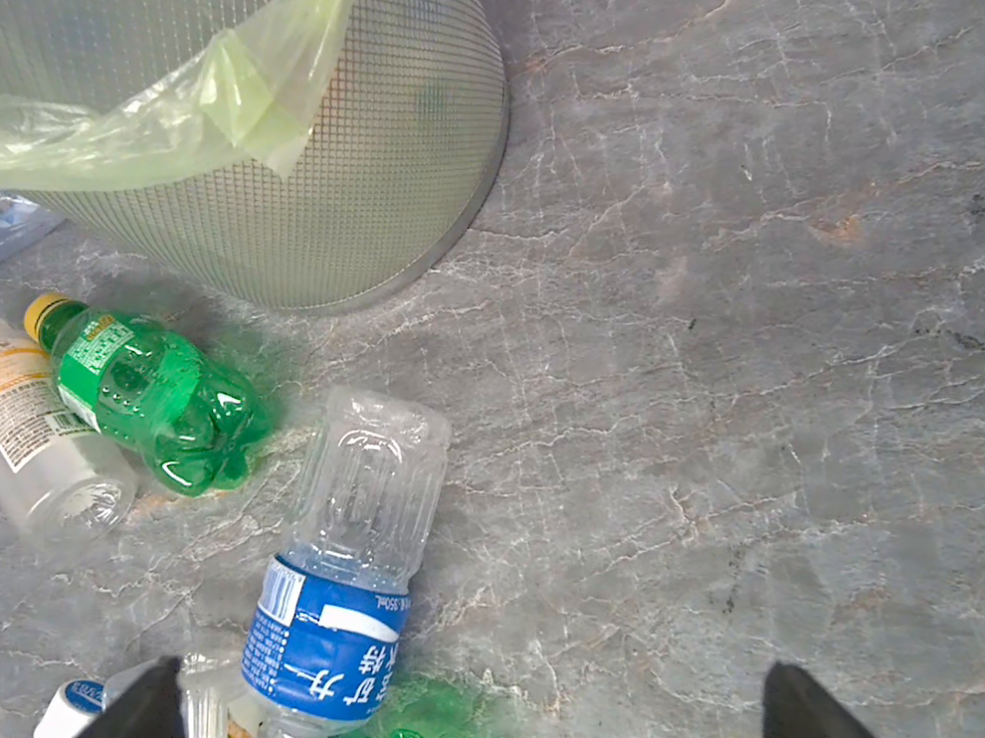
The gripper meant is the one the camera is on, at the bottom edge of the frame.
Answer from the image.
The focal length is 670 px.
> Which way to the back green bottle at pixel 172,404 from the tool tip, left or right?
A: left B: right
A: left
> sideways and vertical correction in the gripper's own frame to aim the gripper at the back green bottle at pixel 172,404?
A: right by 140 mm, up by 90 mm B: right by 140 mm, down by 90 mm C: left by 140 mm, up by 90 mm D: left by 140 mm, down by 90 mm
D: left by 140 mm, down by 90 mm
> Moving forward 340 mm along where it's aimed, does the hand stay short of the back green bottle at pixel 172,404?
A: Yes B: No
B: No
